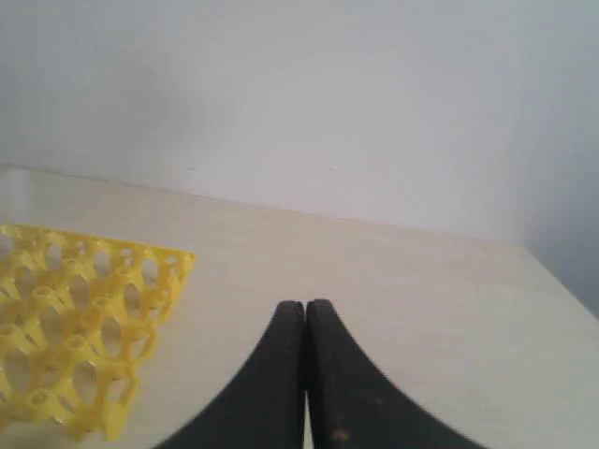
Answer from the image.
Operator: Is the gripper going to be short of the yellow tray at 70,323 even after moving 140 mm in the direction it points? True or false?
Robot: True.
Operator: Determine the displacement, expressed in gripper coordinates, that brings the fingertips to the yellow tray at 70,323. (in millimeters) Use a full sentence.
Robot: Move the gripper 175 mm left, 136 mm down and 207 mm forward.
